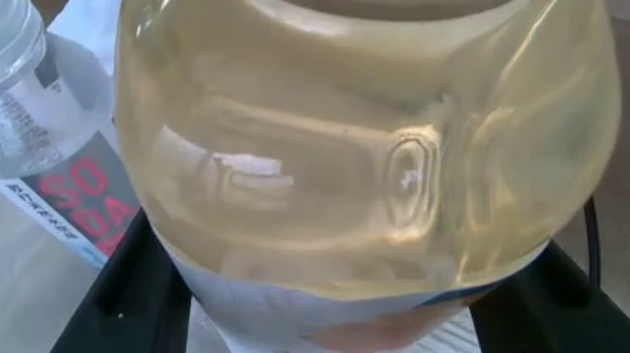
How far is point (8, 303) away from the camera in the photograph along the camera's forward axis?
271 millimetres

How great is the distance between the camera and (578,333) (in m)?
0.076

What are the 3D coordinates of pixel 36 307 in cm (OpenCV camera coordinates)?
(-16.7, 7.9, 27.3)

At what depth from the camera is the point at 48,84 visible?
136 millimetres

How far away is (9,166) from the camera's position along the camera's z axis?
13.9 cm

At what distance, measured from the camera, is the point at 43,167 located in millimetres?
147

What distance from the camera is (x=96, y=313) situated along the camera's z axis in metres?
0.076

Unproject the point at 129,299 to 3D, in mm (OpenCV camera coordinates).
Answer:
(-32, 21, 80)

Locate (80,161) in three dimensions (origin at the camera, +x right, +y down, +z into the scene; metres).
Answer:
(-0.079, -0.005, 0.156)

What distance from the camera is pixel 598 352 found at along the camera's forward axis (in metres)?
0.073

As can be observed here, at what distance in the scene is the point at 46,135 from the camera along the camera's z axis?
142 mm

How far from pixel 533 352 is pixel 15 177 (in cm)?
14.8

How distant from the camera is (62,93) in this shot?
0.141 m
